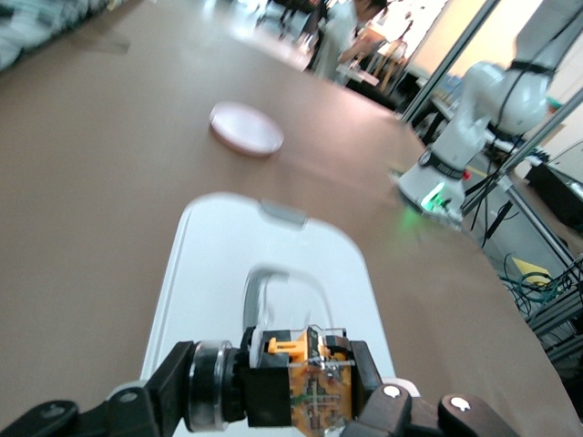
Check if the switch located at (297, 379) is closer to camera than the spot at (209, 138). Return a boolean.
True
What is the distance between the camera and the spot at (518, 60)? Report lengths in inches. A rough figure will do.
32 in from the camera.
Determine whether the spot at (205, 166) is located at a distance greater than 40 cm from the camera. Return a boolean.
True
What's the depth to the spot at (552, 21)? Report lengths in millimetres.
I'd estimate 743 mm.
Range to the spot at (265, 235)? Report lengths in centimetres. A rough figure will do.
Close to 42 cm.
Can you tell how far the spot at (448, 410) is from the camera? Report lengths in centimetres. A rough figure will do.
Close to 10 cm.
